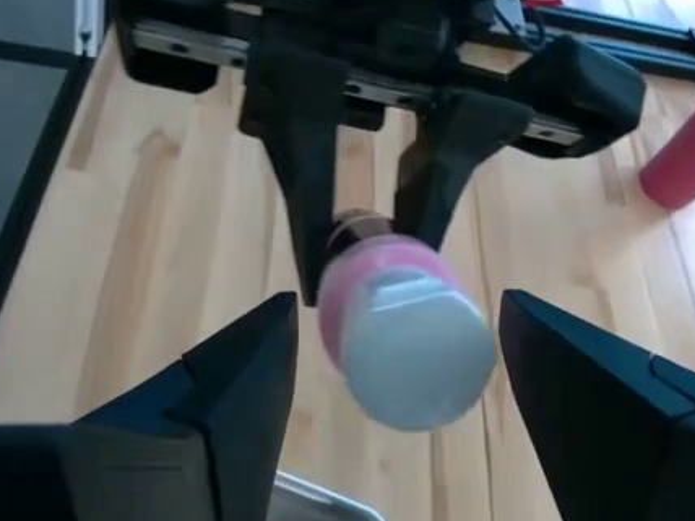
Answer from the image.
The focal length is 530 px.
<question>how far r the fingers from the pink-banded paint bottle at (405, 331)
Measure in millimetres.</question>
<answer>roughly 16 millimetres</answer>
